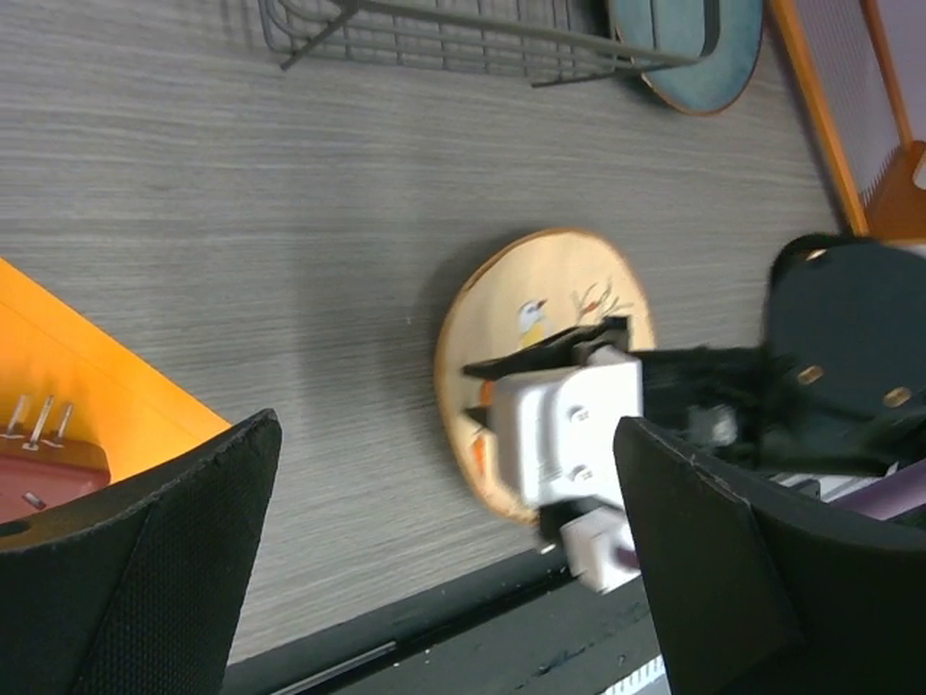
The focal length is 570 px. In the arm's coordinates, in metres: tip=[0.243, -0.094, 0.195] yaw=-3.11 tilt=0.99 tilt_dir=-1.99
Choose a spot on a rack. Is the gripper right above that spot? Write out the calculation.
Rack: at (518, 28)
Where the gripper would land: (265, 376)
Gap right in the picture: about 0.082 m
Gap up in the picture: about 0.158 m
Picture right, in the arm's axes = (cos(yaw), sin(yaw)) = (cos(-3.11), sin(-3.11)) = (-1.000, -0.032)
Picture up, in the arm's axes = (-sin(yaw), cos(yaw)) = (0.032, -1.000)
Move = gap right * picture right + gap up * picture up = 0.082 * (-1.000, -0.032) + 0.158 * (0.032, -1.000) = (-0.077, -0.161) m
Goal = tip + move = (0.243, -0.094) + (-0.077, -0.161) = (0.166, -0.255) m
Distance to move = sqrt((-0.077)^2 + (-0.161)^2) = 0.178 m
Lined up (within 0.02 m)? 0.178 >= 0.02, so no
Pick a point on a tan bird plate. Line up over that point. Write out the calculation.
Tan bird plate: at (554, 281)
Where the gripper would land: (265, 376)
Gap right in the picture: about 0.186 m
Gap up in the picture: about 0.058 m
Picture right, in the arm's axes = (cos(yaw), sin(yaw)) = (cos(-3.11), sin(-3.11)) = (-1.000, -0.032)
Picture up, in the arm's axes = (-sin(yaw), cos(yaw)) = (0.032, -1.000)
Move = gap right * picture right + gap up * picture up = 0.186 * (-1.000, -0.032) + 0.058 * (0.032, -1.000) = (-0.184, -0.064) m
Goal = tip + move = (0.243, -0.094) + (-0.184, -0.064) = (0.059, -0.158) m
Distance to move = sqrt((-0.184)^2 + (-0.064)^2) = 0.195 m
Already lined up (within 0.02 m)? 0.195 >= 0.02, so no
